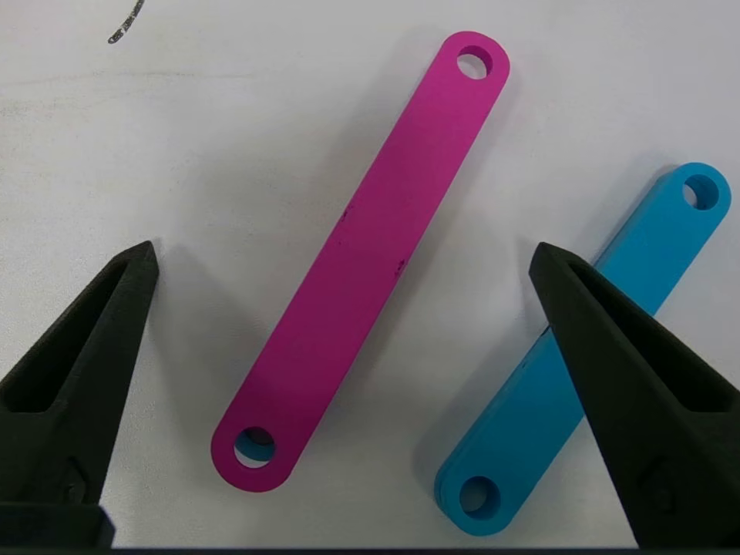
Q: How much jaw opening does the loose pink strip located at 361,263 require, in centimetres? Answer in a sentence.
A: Edge to edge, the loose pink strip located at 361,263 spans 2.0 cm.
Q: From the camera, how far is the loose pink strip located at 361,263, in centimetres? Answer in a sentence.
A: The depth of the loose pink strip located at 361,263 is 12.1 cm.
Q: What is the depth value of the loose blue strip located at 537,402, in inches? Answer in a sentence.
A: The estimated depth of the loose blue strip located at 537,402 from the camera is 4.8 in.
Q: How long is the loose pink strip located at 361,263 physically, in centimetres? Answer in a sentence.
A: In real life, the loose pink strip located at 361,263 is about 13.1 cm long.
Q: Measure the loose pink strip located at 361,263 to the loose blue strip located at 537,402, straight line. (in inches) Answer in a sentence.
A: The direct distance between the loose pink strip located at 361,263 and the loose blue strip located at 537,402 works out to 2.2 in.
